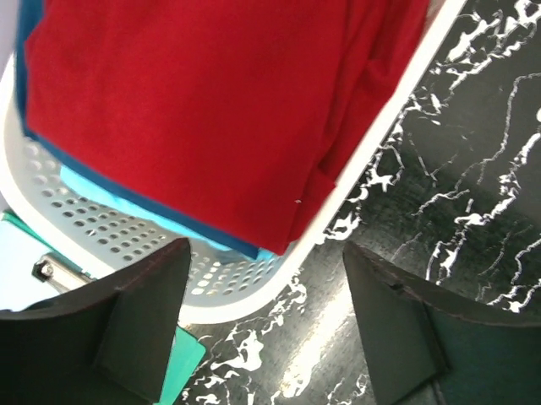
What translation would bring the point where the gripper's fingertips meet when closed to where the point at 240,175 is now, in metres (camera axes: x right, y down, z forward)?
(-0.016, -0.036, 0.036)

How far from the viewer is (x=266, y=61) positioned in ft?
0.588

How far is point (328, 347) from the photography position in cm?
29.8

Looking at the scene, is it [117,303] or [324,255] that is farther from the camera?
[324,255]

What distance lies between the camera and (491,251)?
0.271 m

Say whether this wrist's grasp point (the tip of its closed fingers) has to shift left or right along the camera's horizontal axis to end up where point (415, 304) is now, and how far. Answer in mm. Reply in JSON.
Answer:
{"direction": "right", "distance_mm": 37}

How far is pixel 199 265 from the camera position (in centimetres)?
26.6

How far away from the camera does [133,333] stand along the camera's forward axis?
0.292 feet

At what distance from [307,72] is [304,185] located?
0.062m

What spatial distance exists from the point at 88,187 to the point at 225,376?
21.3 cm

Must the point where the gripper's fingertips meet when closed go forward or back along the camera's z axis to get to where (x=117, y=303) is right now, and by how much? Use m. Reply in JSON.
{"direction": "back", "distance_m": 0.070}

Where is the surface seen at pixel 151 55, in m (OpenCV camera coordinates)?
(-0.069, -0.086, 0.187)

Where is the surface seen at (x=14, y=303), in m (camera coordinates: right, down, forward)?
(-0.260, 0.099, 0.330)

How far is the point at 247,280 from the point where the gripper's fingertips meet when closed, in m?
0.097

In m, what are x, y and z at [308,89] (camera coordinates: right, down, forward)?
(0.020, -0.063, 0.180)

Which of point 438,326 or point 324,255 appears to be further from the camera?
point 324,255

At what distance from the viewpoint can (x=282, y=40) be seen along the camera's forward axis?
0.584 ft

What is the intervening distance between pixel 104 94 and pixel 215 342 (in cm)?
23.5

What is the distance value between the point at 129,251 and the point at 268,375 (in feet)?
0.567

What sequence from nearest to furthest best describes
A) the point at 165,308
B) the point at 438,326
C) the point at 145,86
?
the point at 438,326 → the point at 165,308 → the point at 145,86

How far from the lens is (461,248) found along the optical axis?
0.274 meters

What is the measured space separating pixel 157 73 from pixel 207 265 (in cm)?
14.8

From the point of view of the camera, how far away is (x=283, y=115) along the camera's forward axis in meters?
0.181

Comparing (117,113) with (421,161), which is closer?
(117,113)

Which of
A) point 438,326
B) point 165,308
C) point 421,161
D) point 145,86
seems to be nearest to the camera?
point 438,326

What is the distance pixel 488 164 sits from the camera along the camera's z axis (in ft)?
0.873

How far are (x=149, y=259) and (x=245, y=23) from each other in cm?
13.9
